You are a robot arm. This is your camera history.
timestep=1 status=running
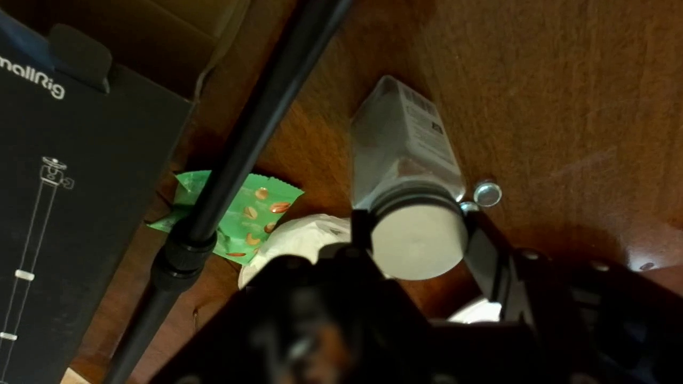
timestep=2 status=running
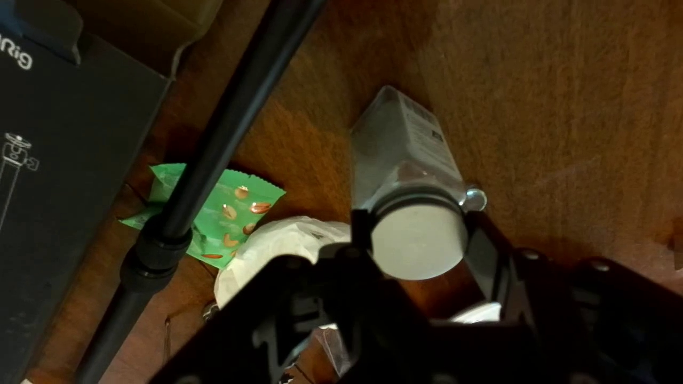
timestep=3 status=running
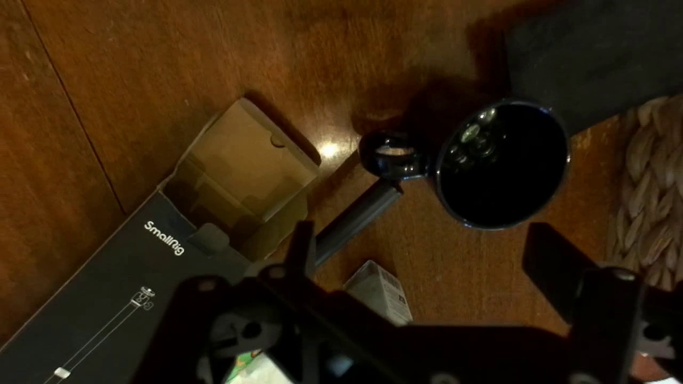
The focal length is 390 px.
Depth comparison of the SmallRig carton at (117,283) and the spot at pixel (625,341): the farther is the SmallRig carton at (117,283).
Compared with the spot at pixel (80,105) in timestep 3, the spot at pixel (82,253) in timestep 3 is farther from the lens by 5 centimetres.
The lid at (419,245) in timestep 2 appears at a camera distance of 16 centimetres.
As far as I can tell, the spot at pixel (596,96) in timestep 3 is 29 centimetres from the camera.
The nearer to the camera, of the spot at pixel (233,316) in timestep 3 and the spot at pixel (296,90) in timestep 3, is the spot at pixel (233,316) in timestep 3.
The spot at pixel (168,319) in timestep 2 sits 37 centimetres from the camera.
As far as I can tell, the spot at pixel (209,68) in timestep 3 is 28 centimetres from the camera.
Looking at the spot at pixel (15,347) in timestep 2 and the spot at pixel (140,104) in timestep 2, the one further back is the spot at pixel (15,347) in timestep 2.
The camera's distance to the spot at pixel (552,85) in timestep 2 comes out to 23 centimetres.
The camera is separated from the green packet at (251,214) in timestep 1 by 28 centimetres.
